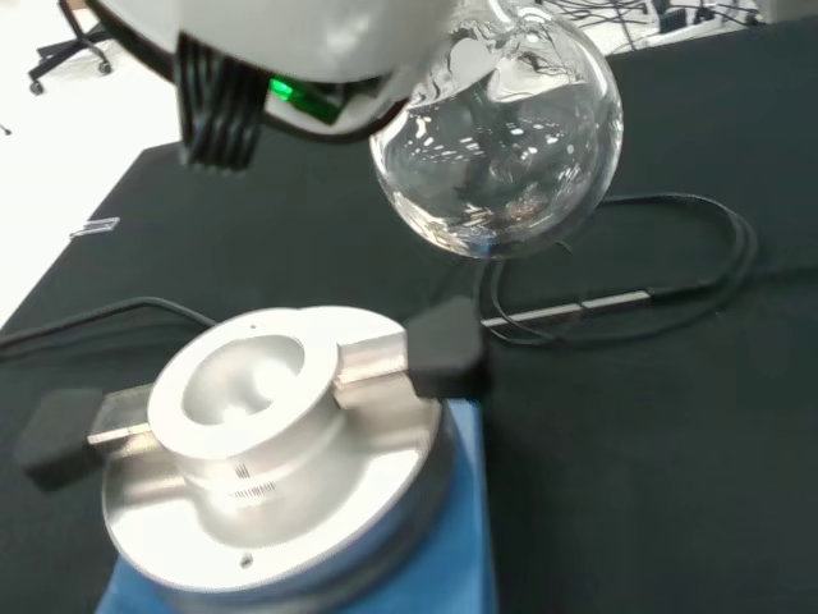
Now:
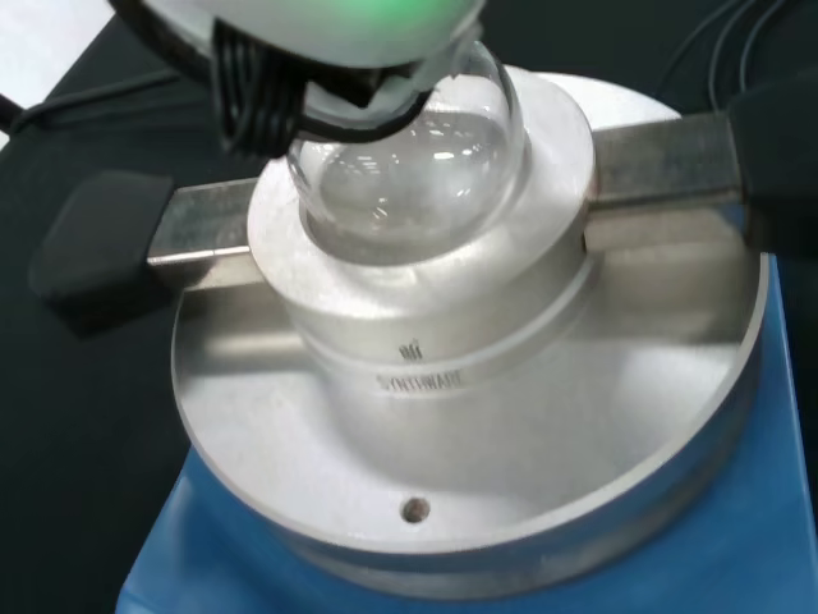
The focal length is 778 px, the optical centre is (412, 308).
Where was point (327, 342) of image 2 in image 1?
[196, 474]
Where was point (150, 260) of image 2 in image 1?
[89, 440]
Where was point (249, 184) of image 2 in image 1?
[149, 388]
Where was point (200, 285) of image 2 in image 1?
[120, 454]
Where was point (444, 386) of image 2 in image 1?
[264, 493]
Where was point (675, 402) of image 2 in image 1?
[387, 483]
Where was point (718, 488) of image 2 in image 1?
[432, 538]
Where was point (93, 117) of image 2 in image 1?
[35, 349]
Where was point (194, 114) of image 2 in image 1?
[117, 341]
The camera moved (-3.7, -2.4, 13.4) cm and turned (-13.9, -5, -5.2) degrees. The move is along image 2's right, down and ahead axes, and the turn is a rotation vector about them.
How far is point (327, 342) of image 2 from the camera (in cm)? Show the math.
In image 1: (196, 474)
Lens distortion: small
With the camera's turn undone = (196, 474) rotated by (13.9, 5, 5.2) degrees = (266, 265)
Parallax in y = 265 - 342 = -77 px
Pixels from centre = 265 - 308 = -43 px
Depth = (focal length * move down - pixels from centre * move ahead) / parallax = (778 * (-2.4) - (-43) * 13.4) / (-77) = (-1867.2 - (-576.2)) / (-77) = -1291 / (-77) = 16.8 cm
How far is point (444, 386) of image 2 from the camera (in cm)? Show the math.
In image 1: (264, 493)
Lens distortion: small
With the camera's turn undone = (264, 493) rotated by (13.9, 5, 5.2) degrees = (329, 289)
Parallax in x = 329 - 444 = -115 px
Pixels from centre = 329 - 412 = -83 px
Depth = (focal length * move right - pixels from centre * move ahead) / parallax = (778 * (-3.7) - (-83) * 13.4) / (-115) = (-2878.6 - (-1112.2)) / (-115) = -1766.4 / (-115) = 15.4 cm
